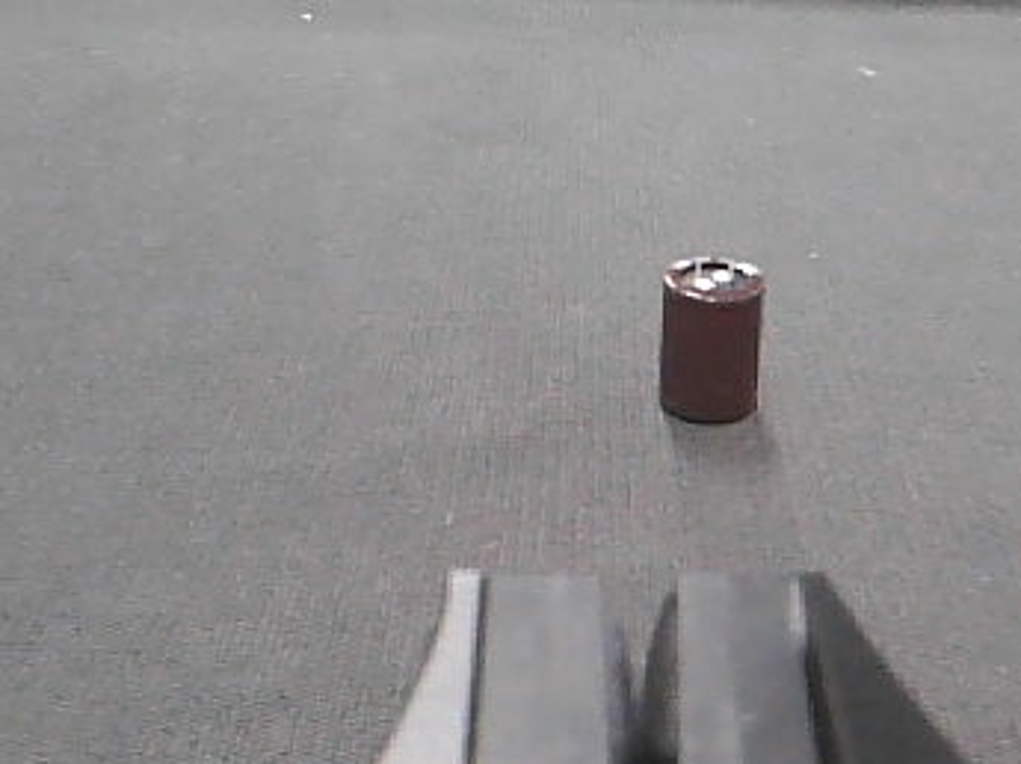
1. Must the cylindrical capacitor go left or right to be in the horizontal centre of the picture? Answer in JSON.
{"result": "left"}
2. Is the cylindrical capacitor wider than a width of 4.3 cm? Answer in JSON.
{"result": false}
